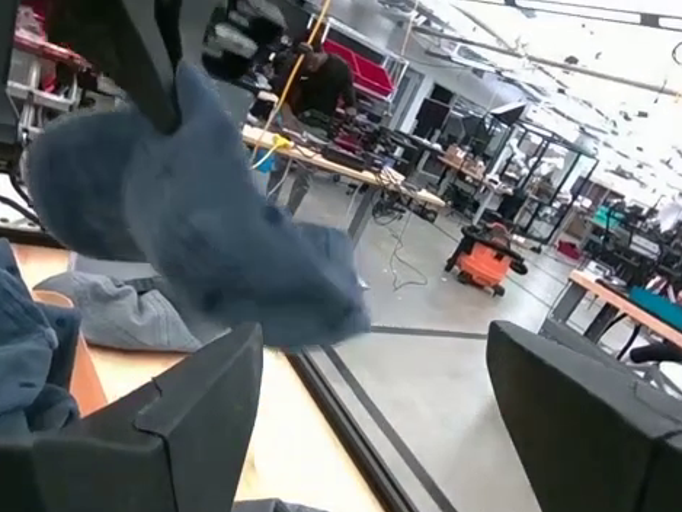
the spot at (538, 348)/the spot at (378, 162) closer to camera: spot at (538, 348)
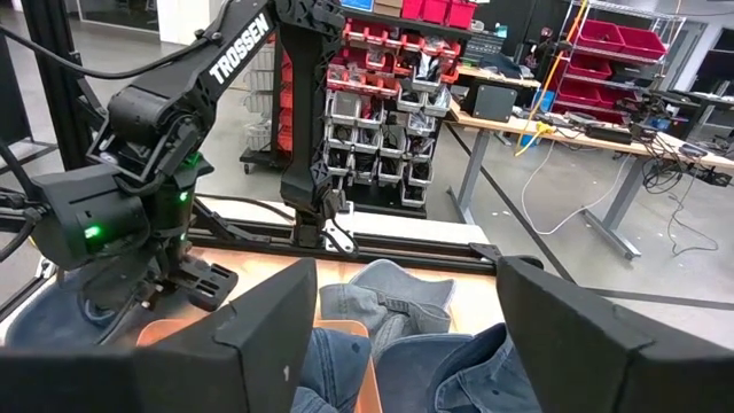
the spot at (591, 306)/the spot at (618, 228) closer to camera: spot at (591, 306)
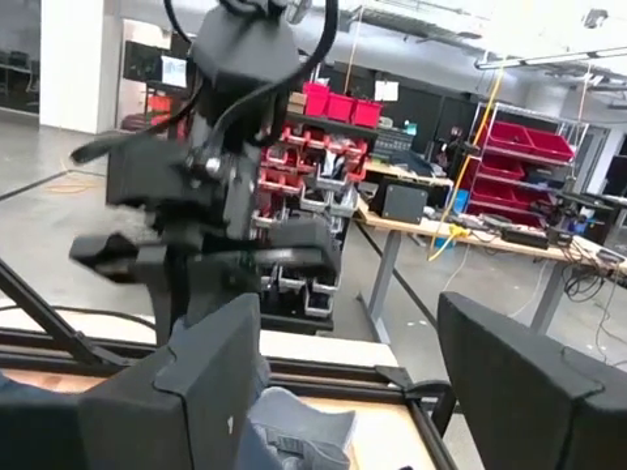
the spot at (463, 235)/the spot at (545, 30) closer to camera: spot at (463, 235)
